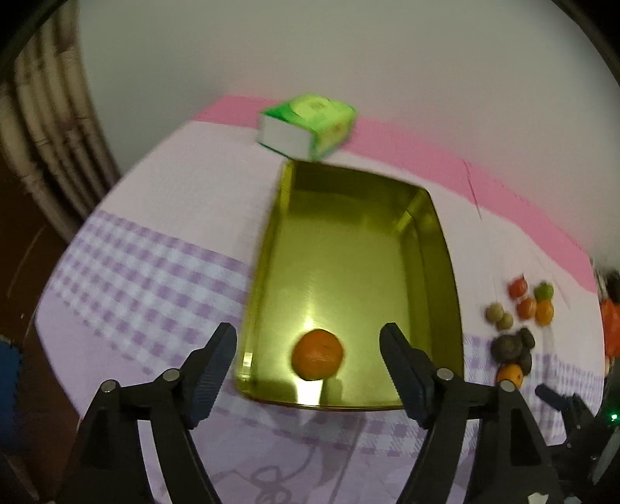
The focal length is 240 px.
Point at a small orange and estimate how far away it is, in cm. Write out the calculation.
Pixel: (318, 359)
Edges: (293, 346), (341, 366)
Apparent size = √((341 − 293)² + (366 − 346)²) = 52 px
Real size ≈ 3.8 cm
Distance from the camera = focal length × real size / apparent size = 240 × 3.8 / 52 = 17.5 cm
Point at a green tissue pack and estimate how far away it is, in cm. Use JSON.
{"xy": [308, 127], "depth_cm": 27.2}
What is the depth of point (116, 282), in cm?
19.8
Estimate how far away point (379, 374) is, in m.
0.19
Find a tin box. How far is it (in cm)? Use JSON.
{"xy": [349, 240], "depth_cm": 25.8}
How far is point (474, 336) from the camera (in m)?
0.22
